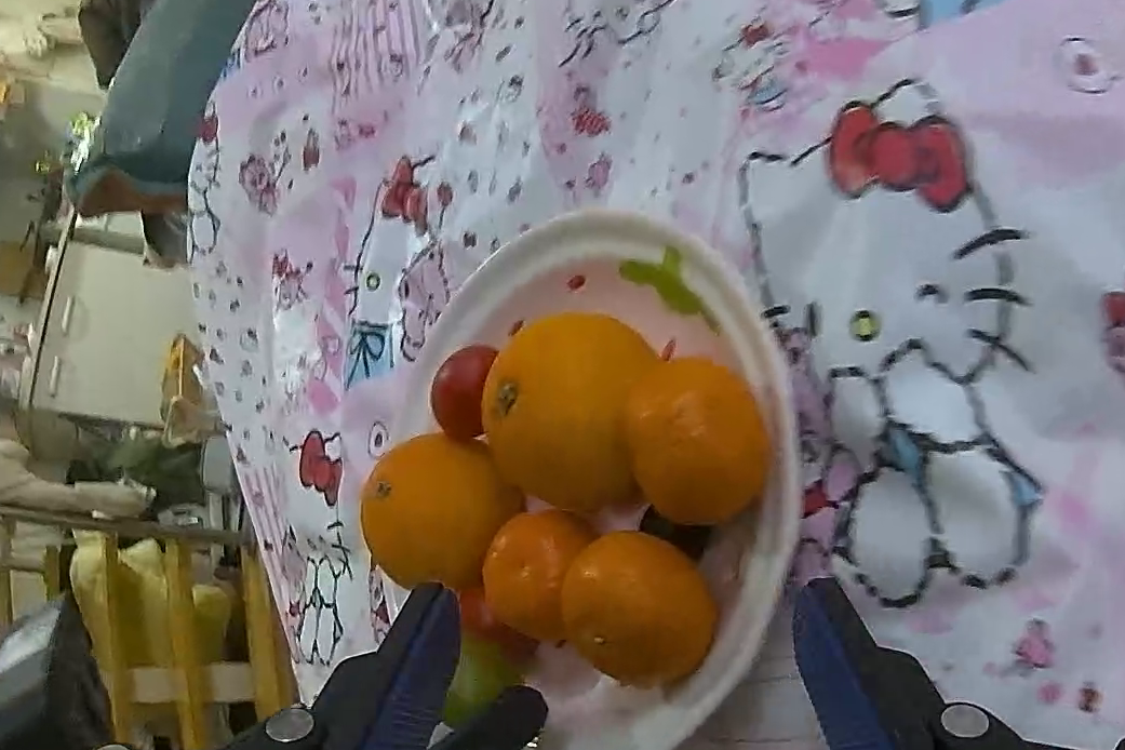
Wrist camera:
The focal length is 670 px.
Q1. Take the white plate at (607, 726) as the reference point: in the frame, is the small orange at (638, 610) up or down from it?
A1. up

Q2. Robot gripper fingers open to 3 centimeters: is the small orange at (638, 610) too wide to fit between them?
A2. yep

